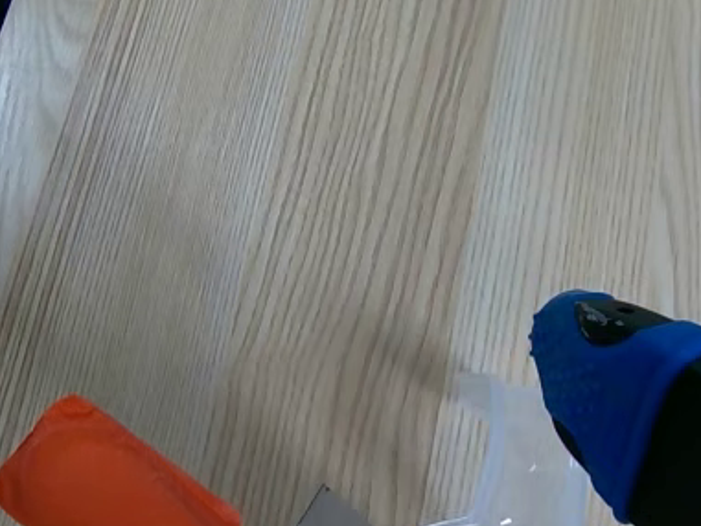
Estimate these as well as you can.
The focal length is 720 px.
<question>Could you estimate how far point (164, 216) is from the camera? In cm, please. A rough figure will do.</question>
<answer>28</answer>
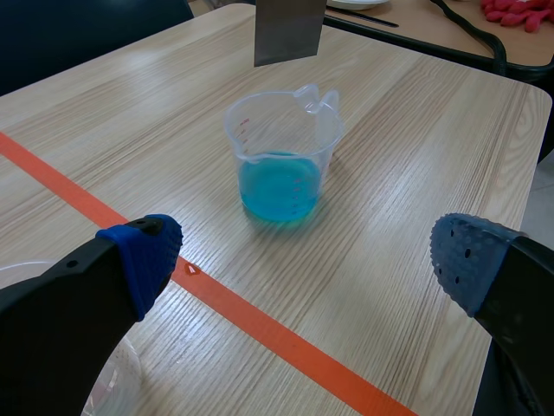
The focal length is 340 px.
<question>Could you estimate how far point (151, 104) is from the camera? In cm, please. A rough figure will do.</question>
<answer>43</answer>
